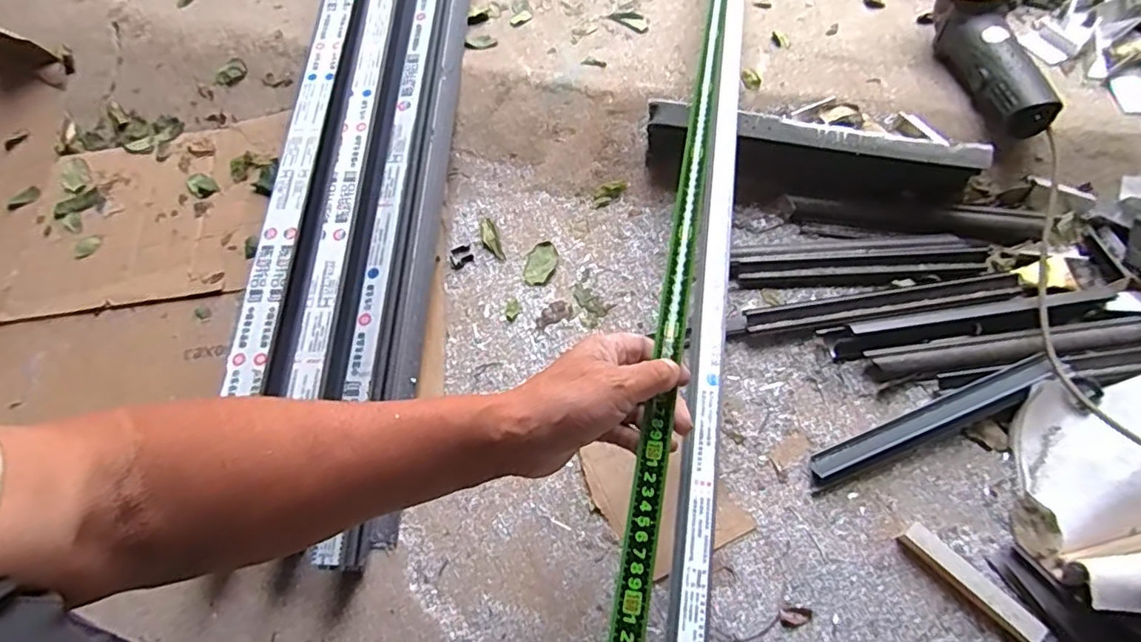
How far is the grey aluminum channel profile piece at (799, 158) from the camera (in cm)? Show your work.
Opposite edges: (647, 119), (989, 167)
Real size ≈ 41.4 cm
Size in pixels = √((989 − 647)² + (167 − 119)²) = 345 px
Focal length ≈ 590 px
Distance from the camera = focal length × real size / size in pixels = 590 × 41.4 / 345 = 70.8 cm
